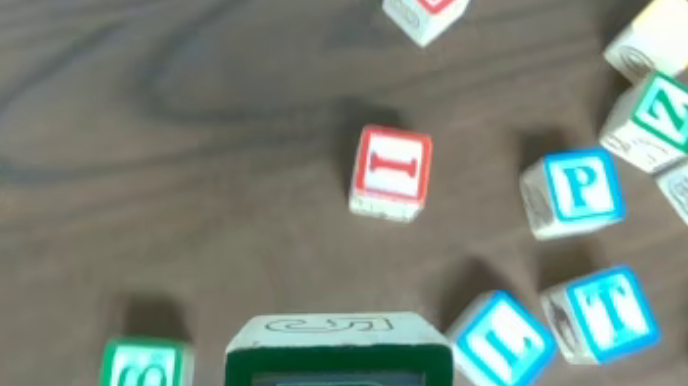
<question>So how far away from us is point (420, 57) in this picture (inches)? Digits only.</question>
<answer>12.3</answer>
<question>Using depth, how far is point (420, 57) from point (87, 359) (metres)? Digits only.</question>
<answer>0.205</answer>
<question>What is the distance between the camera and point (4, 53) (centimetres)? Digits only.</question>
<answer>29.5</answer>
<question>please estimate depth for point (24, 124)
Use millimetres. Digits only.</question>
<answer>288</answer>
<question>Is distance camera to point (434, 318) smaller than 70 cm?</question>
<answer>yes</answer>
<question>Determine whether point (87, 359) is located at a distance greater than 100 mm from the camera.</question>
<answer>yes</answer>
